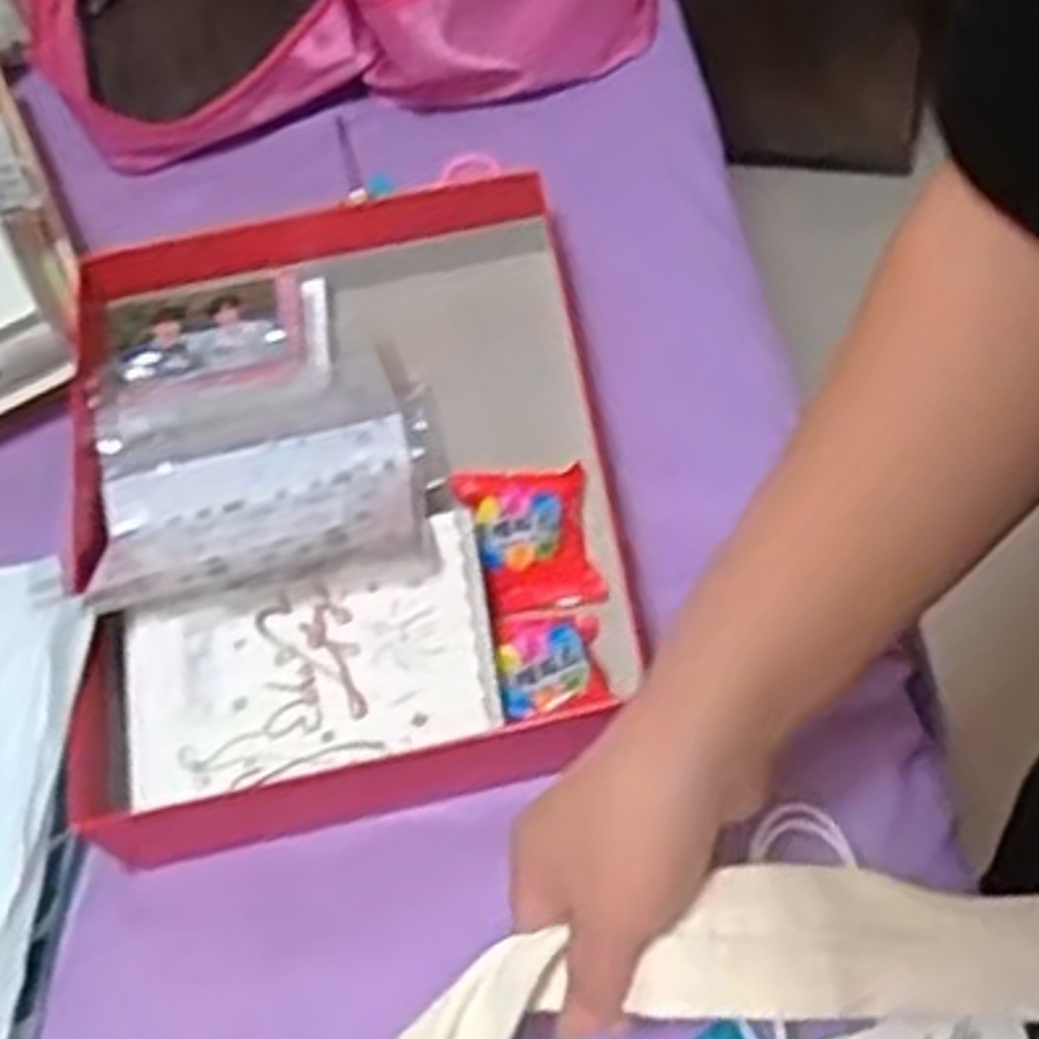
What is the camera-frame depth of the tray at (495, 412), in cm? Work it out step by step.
Edges: (355, 200), (355, 822)
Actual size across the view ≈ 29.3 cm
Size in pixels = 822 - 200 = 622 px
Focal length ≈ 1500 px
Depth = focal length · actual size / size in pixels = 1500 · 29.3 / 622 = 70.7 cm
